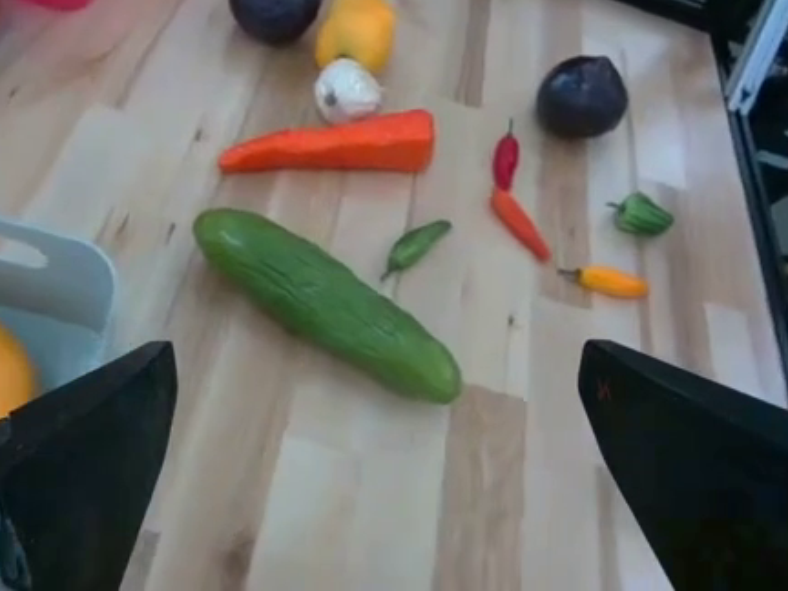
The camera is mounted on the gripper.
Question: If the red pepper located at (508,152) is handed over to where the cucumber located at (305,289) sits, which way does it travel in the image, left or right?
Answer: Left

Question: To have a horizontal scan of the image reach the cucumber before the red pepper located at (508,152), should it begin at the right or left edge?
Answer: Left

